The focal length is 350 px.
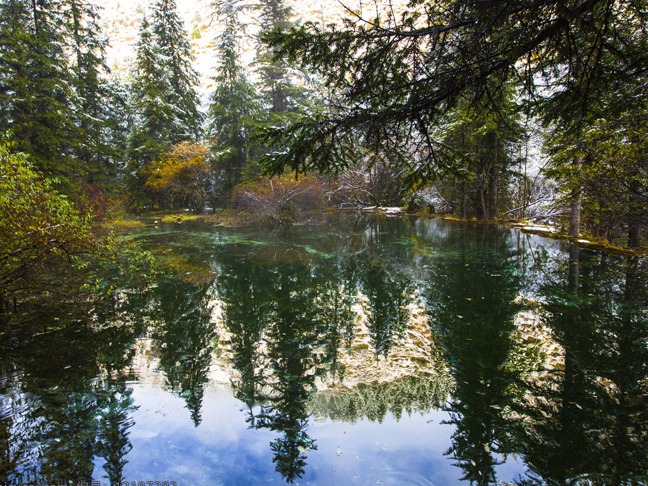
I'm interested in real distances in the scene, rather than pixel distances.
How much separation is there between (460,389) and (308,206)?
21.2 meters

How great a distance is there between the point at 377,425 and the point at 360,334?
2006 millimetres

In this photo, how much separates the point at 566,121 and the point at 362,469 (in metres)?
4.12

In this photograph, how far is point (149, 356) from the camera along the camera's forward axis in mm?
4748

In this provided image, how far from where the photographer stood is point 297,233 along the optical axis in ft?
54.5

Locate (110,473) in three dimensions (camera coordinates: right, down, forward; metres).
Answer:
(-1.75, 1.87, 2.77)

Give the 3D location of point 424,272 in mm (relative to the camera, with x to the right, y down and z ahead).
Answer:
(2608, 770, 9171)

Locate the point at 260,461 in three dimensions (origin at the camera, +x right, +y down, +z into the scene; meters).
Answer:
(-0.57, 1.94, 3.07)

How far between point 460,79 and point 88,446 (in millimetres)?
4813

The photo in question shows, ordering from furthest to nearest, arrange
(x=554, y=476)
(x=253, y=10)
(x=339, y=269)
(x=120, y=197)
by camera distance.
(x=253, y=10) → (x=120, y=197) → (x=339, y=269) → (x=554, y=476)

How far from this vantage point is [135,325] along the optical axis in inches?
225

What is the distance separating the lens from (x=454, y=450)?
3.17m

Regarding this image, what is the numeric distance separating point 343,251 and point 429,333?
684cm

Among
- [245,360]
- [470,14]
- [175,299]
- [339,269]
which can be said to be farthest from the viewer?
[339,269]

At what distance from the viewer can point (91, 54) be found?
73.3 ft

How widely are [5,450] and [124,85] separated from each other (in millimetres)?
32815

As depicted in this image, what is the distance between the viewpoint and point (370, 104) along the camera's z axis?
167 inches

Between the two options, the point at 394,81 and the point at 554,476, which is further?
the point at 394,81

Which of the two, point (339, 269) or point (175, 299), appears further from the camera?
point (339, 269)

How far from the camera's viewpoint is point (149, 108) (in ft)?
80.1

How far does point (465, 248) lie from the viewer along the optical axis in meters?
12.2

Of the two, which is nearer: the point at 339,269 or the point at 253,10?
the point at 339,269

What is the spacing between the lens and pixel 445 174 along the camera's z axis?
15.0 feet
